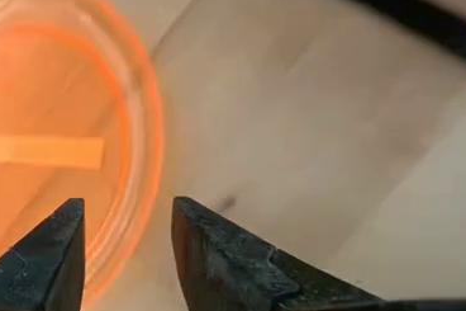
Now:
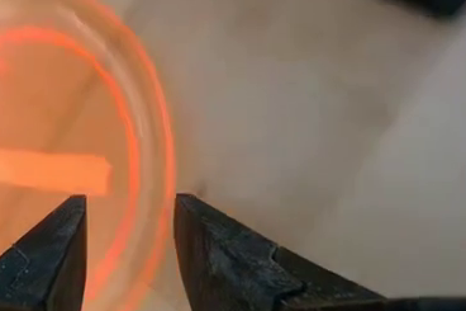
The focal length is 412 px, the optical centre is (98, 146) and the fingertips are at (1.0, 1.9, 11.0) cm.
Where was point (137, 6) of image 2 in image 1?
[174, 22]
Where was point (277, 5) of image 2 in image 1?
[316, 36]
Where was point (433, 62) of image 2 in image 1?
out of view
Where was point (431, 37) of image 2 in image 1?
[465, 83]
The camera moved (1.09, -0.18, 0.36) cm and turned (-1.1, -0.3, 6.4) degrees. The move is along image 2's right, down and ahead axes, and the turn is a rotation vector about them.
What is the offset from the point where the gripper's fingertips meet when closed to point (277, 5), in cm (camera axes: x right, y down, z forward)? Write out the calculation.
Same point in image 1: (316, 36)
Lens distortion: small
Without the rotation = (316, 36) rotated by (1.1, 0.3, -6.4) degrees = (306, 3)
Parallax in x = 306 - 277 = 29 px
Pixels from centre = 306 - 98 = 208 px
Depth = (focal length * move right - pixels from centre * move ahead) / parallax = (412 * 1.09 - 208 * 0.36) / 29 = (449.08 - 74.88) / 29 = 374.2 / 29 = 12.9 cm
Right of the camera = (x - centre x) * depth / focal length = (277 - 98) * 12.9 / 412 = 5.6 cm
Down from the camera = (y - centre y) * depth / focal length = (5 - 146) * 12.9 / 412 = -4.4 cm
From the fingertips = (right, down, depth) - fingertips = (5.6, -4.4, 12.9) - (1.0, 1.9, 11.0) = (4.6, -6.3, 1.9) cm
Is that point where the fingertips would close? no
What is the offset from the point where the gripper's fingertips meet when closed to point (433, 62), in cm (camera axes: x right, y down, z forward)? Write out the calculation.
Same point in image 1: out of view, so can't triangulate
Depth: about 10.7 cm
Right of the camera = (x - centre x) * depth / focal length = (433 - 98) * 10.7 / 412 = 8.7 cm
Down from the camera = (y - centre y) * depth / focal length = (62 - 146) * 10.7 / 412 = -2.2 cm
From the fingertips = (right, down, depth) - fingertips = (8.7, -2.2, 10.7) - (1.0, 1.9, 11.0) = (7.7, -4.1, -0.3) cm
Is that point where the fingertips would close? no
